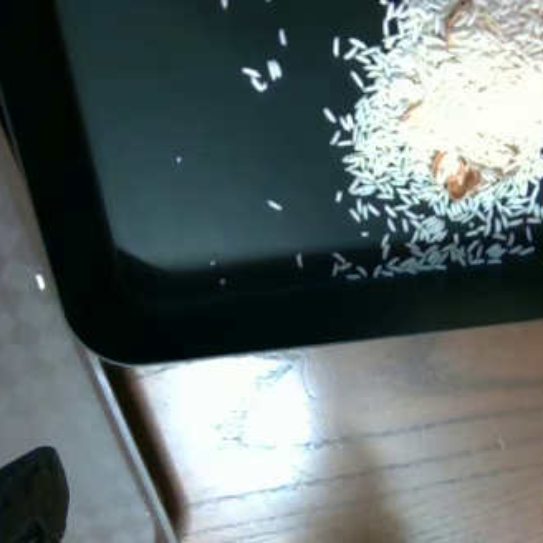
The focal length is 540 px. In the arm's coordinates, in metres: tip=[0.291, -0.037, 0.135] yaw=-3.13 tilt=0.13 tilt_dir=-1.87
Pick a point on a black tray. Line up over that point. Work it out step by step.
Black tray: at (124, 106)
Spot straight below the gripper: (287, 274)
Gap right in the image ≈ -0.062 m
Gap up in the image ≈ 0.069 m
Image right, in the arm's axes = (cos(yaw), sin(yaw)) = (cos(-3.13), sin(-3.13)) = (-1.000, -0.012)
Image up, in the arm's axes = (-sin(yaw), cos(yaw)) = (0.012, -1.000)
Move = gap right × image right + gap up × image up = -0.062 × (-1.000, -0.012) + 0.069 × (0.012, -1.000) = (0.063, -0.068) m
Target = tip + move = (0.291, -0.037) + (0.063, -0.068) = (0.354, -0.105) m
Length of the move = √(0.063² + (-0.068)²) = 0.093 m
Lined up before the move (within 0.02 m)? 0.093 ≥ 0.02, so no
